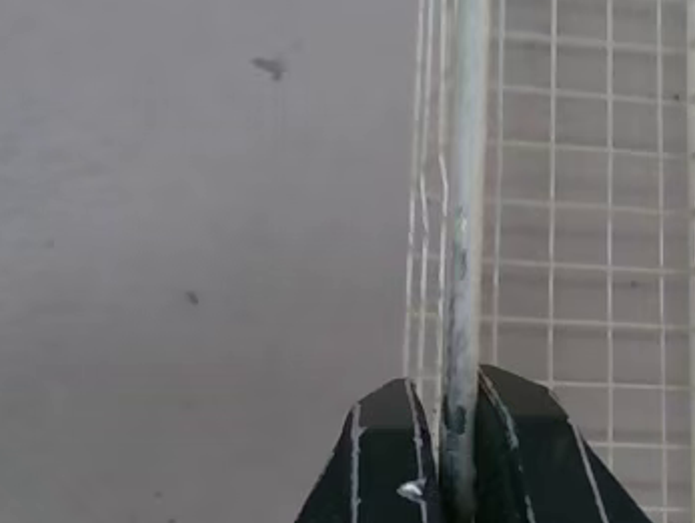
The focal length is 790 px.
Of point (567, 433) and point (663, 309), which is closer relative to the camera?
point (567, 433)

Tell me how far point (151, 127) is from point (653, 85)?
0.453 ft

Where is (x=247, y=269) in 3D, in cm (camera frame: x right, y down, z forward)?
(-2.6, 0.2, 20.7)

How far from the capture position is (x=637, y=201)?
0.698 feet

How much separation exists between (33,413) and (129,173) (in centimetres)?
6.6

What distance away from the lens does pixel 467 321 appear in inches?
3.39

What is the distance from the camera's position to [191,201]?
0.687 ft

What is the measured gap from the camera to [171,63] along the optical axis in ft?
0.708

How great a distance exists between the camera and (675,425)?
200mm

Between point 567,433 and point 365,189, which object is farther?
point 365,189

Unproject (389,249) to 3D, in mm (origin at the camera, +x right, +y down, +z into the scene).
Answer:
(11, -3, 209)

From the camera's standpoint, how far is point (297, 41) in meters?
0.219

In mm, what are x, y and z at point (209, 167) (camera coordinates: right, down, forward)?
(-36, -25, 211)

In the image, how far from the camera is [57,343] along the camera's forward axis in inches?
7.91

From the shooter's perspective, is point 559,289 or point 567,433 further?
point 559,289

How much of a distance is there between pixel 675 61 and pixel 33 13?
0.176 m

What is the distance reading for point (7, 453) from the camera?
0.195 metres

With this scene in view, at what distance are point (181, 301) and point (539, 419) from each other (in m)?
0.143

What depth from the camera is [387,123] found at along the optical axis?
8.50 inches

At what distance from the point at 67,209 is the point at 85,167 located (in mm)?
12
